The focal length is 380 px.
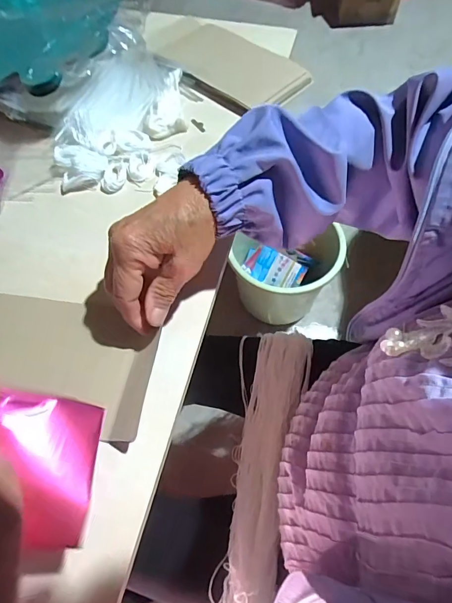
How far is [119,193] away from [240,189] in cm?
18.8

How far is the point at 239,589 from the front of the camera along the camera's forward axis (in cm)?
43.0

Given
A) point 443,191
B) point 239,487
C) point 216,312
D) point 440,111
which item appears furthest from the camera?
point 216,312

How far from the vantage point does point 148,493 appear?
0.29 meters

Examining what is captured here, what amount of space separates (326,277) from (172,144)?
2.026ft

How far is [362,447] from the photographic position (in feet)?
0.91

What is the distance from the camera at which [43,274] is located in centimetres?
37.7

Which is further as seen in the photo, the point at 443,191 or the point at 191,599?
the point at 191,599

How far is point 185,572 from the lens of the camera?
18.94 inches

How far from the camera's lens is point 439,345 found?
0.25m

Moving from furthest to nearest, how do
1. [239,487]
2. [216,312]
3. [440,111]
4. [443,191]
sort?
1. [216,312]
2. [239,487]
3. [440,111]
4. [443,191]

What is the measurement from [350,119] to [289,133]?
0.211 feet

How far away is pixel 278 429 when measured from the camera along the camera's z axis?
52.2 centimetres

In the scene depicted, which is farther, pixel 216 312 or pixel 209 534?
pixel 216 312

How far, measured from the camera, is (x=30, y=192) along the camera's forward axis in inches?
16.97

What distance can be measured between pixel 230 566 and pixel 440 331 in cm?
37.2

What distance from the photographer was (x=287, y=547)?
409 millimetres

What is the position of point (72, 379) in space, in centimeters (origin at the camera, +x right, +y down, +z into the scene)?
(-13.2, 6.7, 32.9)

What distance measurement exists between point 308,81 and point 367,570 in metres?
0.54

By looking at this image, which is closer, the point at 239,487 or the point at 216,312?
the point at 239,487

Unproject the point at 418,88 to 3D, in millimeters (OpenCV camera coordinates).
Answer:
(145, -161, 288)

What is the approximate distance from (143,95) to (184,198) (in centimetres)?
26.9

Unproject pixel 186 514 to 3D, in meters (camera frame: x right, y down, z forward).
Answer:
(-0.054, 0.293, 0.526)
